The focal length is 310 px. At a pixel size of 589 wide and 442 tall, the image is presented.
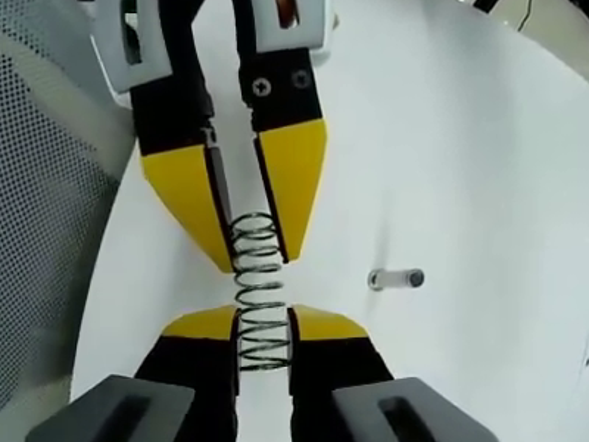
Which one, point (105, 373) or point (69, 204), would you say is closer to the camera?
point (105, 373)

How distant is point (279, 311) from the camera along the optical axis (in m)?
0.212

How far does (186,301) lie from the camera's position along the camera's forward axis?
0.669ft

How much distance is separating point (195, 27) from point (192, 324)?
0.922ft

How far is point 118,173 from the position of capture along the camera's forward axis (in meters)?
0.260

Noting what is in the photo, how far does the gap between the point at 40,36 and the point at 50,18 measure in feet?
0.046

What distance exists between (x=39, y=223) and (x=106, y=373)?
125 millimetres

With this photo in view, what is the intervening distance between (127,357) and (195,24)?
0.305 m

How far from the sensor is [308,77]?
84mm

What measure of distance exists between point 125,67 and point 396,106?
0.245 metres

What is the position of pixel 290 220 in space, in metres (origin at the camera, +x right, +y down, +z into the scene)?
(-0.001, 0.000, 0.104)

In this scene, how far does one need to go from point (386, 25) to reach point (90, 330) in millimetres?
406

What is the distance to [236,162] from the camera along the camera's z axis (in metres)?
0.230

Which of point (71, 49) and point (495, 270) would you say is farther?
point (495, 270)

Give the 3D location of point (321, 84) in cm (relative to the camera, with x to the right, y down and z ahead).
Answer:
(2.6, -11.8, 25.6)

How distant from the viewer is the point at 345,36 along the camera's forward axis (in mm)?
274

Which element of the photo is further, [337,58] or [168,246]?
[337,58]

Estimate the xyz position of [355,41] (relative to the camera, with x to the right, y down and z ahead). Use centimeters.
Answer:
(6.7, -17.6, 27.4)

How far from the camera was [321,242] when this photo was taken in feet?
0.745

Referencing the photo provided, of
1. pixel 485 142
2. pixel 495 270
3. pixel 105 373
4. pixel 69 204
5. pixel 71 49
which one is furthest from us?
pixel 485 142

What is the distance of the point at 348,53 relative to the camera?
26.9 centimetres

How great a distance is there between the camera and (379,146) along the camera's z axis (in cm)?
25.1

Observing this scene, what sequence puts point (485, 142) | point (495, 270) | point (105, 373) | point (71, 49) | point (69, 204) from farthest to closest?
1. point (485, 142)
2. point (495, 270)
3. point (69, 204)
4. point (105, 373)
5. point (71, 49)
